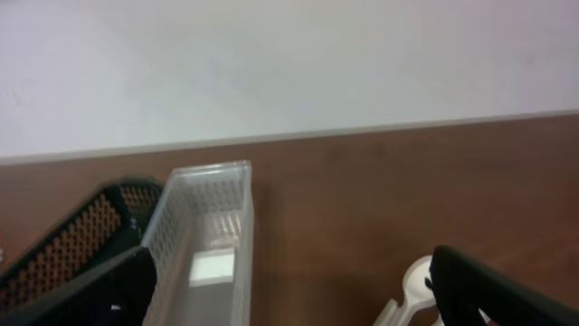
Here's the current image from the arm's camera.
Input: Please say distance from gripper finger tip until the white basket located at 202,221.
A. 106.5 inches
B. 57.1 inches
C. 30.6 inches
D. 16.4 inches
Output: D. 16.4 inches
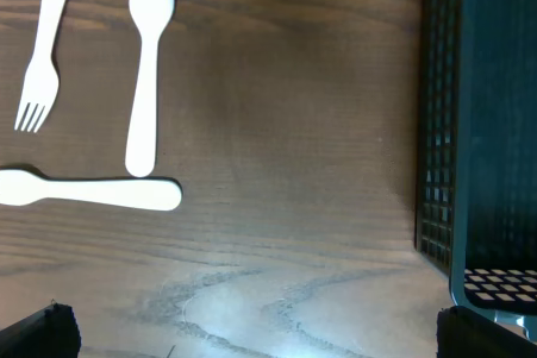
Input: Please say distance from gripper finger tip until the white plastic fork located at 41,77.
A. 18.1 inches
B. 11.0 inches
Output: B. 11.0 inches
